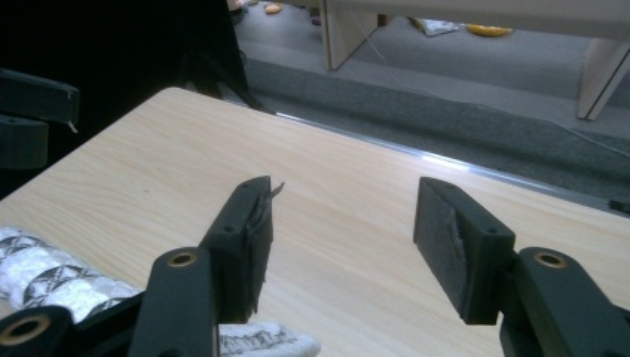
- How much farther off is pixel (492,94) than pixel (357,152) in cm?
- roughly 101 cm
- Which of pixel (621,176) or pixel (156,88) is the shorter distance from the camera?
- pixel (621,176)
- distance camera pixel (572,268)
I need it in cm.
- roughly 6 cm
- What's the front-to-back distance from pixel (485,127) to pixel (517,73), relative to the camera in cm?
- roughly 21 cm
